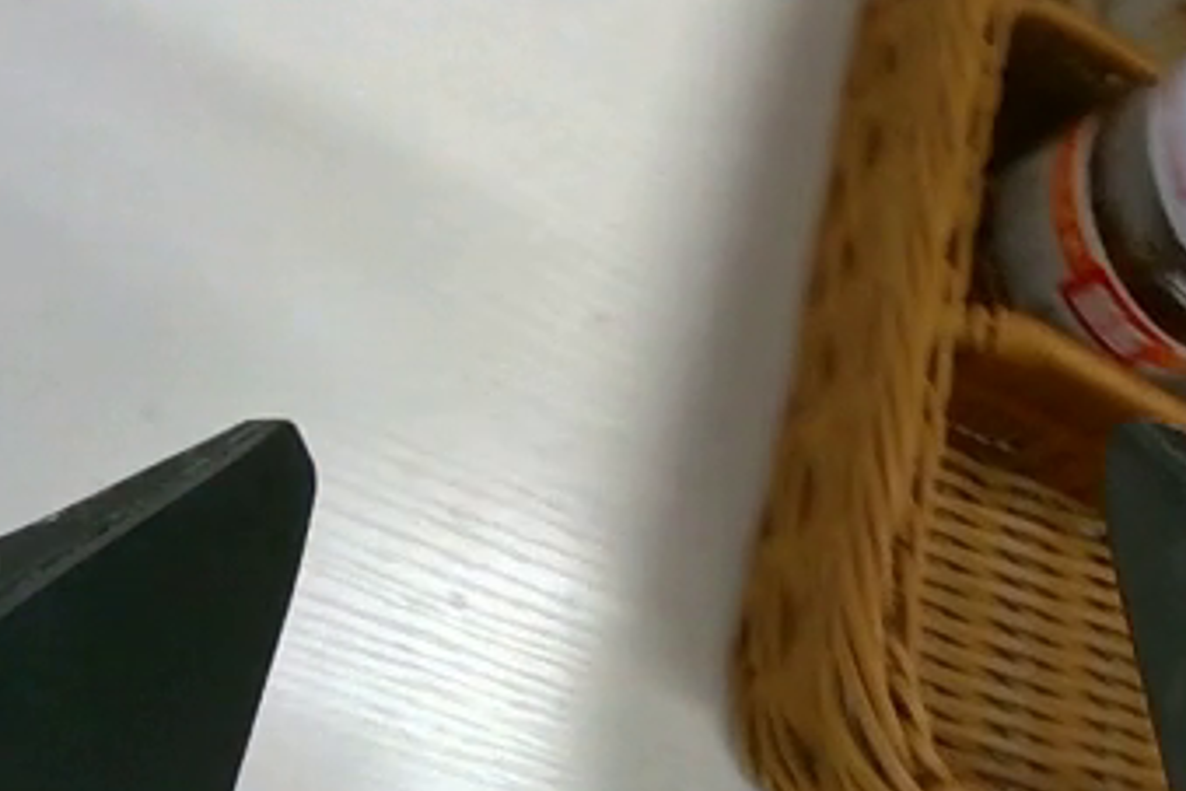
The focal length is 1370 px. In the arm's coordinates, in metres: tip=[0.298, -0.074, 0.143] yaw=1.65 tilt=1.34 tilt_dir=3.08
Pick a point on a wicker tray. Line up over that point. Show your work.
Wicker tray: pixel (914, 456)
Going straight down, the gripper lands at: (354, 642)
Error right in the image ≈ 0.084 m
Error up in the image ≈ 0.032 m
Image right, in the arm's axes = (cos(yaw), sin(yaw)) = (cos(1.65), sin(1.65)) = (-0.079, 0.997)
Image up, in the arm's axes = (-sin(yaw), cos(yaw)) = (-0.997, -0.079)
Move = error right × image right + error up × image up = 0.084 × (-0.079, 0.997) + 0.032 × (-0.997, -0.079) = (-0.039, 0.081) m
Target = tip + move = (0.298, -0.074) + (-0.039, 0.081) = (0.259, 0.007) m
Length of the move = √((-0.039)² + 0.081²) = 0.090 m
Lined up already (within 0.02 m)? 0.090 ≥ 0.02, so no
